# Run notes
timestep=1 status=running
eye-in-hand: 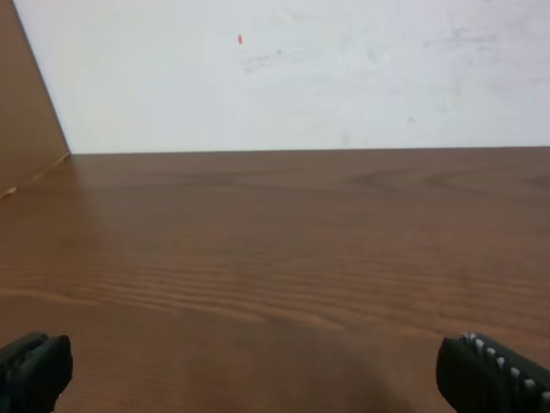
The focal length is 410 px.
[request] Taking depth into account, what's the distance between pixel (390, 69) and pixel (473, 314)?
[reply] 349 mm.
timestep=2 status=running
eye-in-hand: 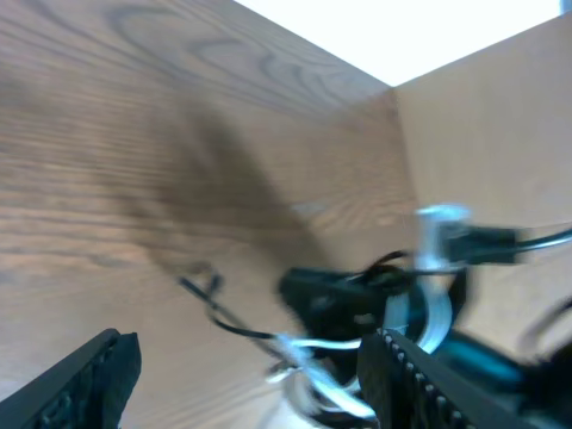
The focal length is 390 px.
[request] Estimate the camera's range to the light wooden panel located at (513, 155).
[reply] 884 mm.
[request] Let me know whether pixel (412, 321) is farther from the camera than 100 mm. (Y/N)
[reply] Y.
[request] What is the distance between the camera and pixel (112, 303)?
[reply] 321 mm.
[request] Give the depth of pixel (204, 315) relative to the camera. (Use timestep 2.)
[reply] 400 mm.
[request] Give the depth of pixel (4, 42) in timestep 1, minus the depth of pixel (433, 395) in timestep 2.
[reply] 518 mm.
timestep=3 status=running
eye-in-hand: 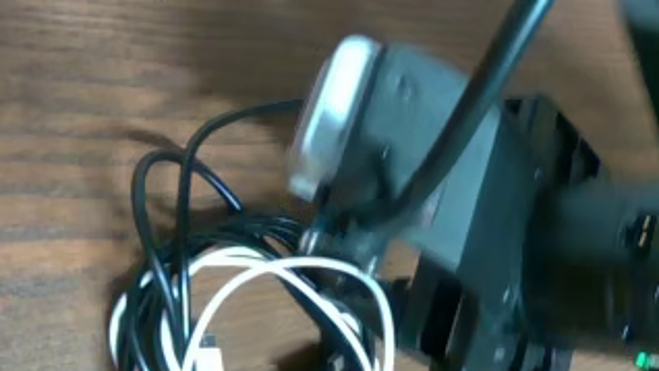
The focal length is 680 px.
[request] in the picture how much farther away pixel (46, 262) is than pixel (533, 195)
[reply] 34 mm.
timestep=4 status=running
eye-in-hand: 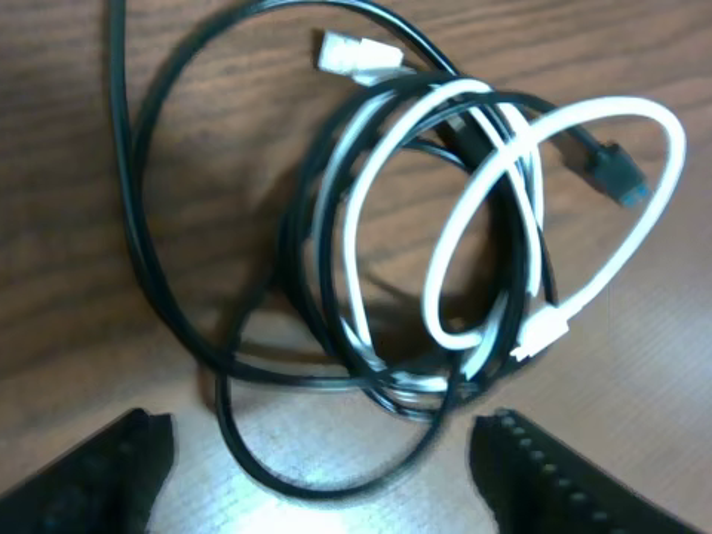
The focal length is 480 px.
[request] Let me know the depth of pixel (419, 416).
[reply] 161 mm.
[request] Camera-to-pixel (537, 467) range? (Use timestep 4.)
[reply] 77 mm.
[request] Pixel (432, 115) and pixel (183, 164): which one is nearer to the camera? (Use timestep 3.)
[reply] Pixel (432, 115).
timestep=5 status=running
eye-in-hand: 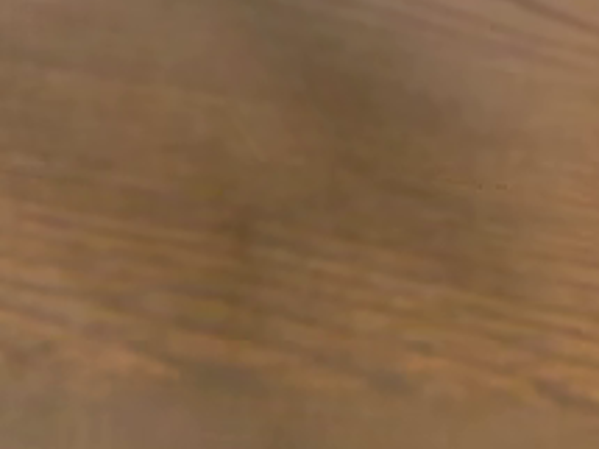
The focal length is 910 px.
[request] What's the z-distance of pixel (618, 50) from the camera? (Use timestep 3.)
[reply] 459 mm.
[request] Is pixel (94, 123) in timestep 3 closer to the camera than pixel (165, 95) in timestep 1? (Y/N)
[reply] Y.
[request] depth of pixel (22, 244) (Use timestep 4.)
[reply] 120 mm.
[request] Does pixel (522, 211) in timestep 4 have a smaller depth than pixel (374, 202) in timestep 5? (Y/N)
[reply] Y.
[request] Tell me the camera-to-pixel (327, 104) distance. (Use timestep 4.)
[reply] 163 mm.
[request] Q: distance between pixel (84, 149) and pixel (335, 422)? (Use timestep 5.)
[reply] 172 mm.
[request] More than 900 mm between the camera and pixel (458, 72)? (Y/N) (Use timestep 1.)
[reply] N.
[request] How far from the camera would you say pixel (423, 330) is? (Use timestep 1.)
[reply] 309 mm.
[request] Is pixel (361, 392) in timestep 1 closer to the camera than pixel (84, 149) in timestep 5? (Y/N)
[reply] Y.
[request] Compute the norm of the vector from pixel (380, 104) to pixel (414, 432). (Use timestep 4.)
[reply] 111 mm.
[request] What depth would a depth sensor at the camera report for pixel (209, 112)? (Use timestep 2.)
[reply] 465 mm.
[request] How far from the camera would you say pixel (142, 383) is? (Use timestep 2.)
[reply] 330 mm.
